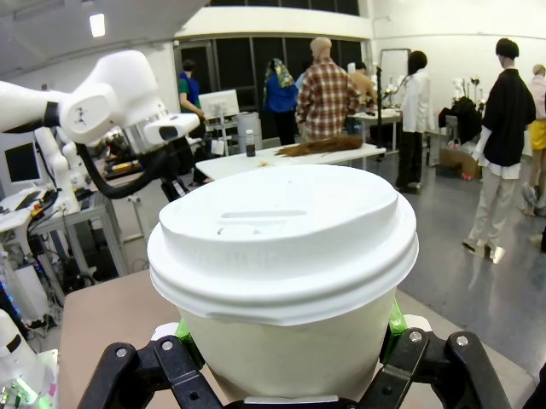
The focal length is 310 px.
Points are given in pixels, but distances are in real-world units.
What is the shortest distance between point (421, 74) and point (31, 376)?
3.95 m

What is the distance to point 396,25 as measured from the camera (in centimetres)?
544.8

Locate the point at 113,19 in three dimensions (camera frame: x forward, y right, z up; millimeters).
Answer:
(3273, -2180, 2617)

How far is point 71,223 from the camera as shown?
5.889 ft

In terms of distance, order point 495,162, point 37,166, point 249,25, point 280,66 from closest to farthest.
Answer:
1. point 495,162
2. point 37,166
3. point 280,66
4. point 249,25

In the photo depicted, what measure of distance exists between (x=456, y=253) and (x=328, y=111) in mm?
1637

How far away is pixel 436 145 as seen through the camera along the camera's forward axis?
4.96m

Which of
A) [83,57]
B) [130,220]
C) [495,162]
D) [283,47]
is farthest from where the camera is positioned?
[283,47]

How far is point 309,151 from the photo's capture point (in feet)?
6.60

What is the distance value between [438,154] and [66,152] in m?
5.36

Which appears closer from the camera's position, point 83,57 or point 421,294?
point 421,294

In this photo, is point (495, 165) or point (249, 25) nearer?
point (495, 165)

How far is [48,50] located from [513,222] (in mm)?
6833

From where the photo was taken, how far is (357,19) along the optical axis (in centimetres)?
650.1

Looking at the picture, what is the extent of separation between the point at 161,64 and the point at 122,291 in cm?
606.1

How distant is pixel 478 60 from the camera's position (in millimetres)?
4061

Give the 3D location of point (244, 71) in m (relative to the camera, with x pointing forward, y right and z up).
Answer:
(6.311, -0.619, 3.041)

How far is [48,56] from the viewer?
3903 mm

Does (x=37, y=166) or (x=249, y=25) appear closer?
(x=37, y=166)

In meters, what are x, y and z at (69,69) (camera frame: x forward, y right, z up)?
(4.606, -3.883, 2.702)

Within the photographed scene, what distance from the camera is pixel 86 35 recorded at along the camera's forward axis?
3.60m

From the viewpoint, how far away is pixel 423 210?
320.3cm

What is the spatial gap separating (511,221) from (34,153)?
4792 millimetres
